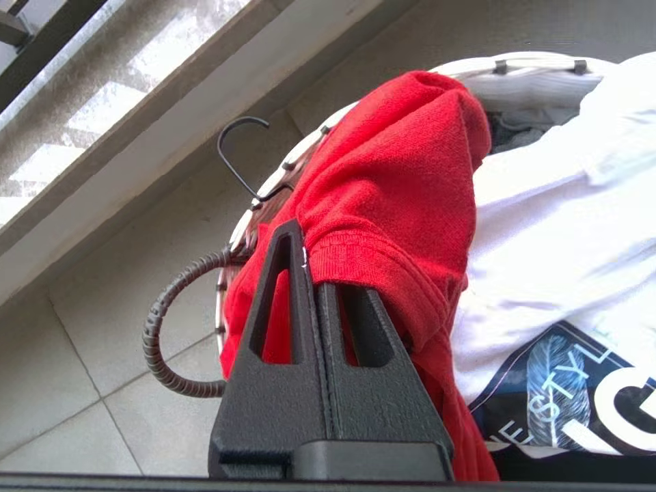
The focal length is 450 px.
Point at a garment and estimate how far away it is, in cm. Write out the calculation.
Pixel: (579, 335)
Edges: (578, 116), (578, 449)
Size in the image = 449 - 116 = 333 px
Actual size: about 20.3 cm
Depth = focal length * actual size / size in the image = 450 * 20.3 / 333 = 27.4 cm
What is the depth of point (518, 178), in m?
0.28
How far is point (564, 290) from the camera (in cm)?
26.5
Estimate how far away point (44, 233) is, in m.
0.56
